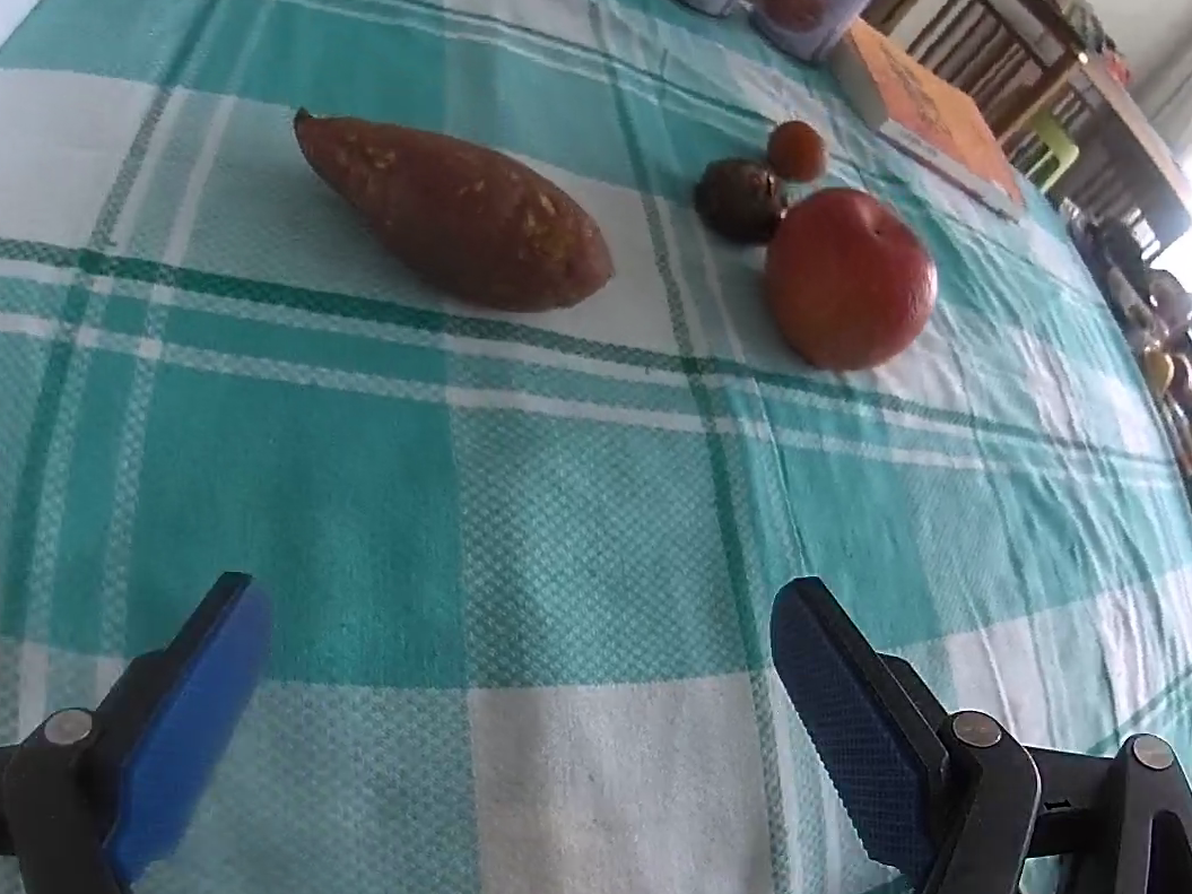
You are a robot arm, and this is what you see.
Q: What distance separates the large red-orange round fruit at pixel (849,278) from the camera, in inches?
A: Roughly 8.3 inches.
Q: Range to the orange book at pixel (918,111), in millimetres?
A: Depth: 424 millimetres.
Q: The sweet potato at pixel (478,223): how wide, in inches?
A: My estimate is 1.5 inches.
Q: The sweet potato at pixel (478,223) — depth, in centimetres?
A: It's about 17.0 centimetres away.
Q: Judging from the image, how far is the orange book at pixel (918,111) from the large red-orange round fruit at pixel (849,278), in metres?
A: About 0.329 metres apart.
